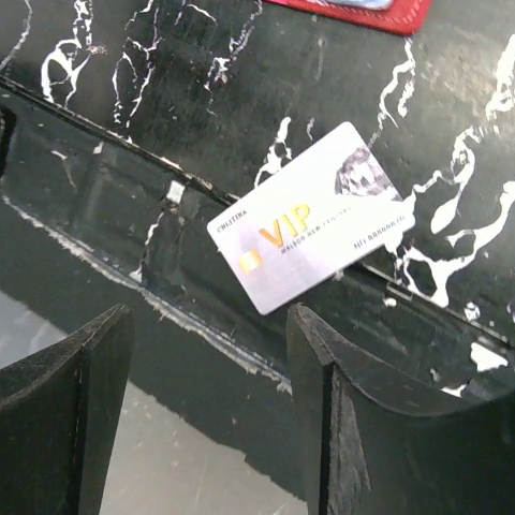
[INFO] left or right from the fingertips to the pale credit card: Right
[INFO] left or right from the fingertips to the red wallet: Right
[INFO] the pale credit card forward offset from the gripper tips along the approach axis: 71 mm
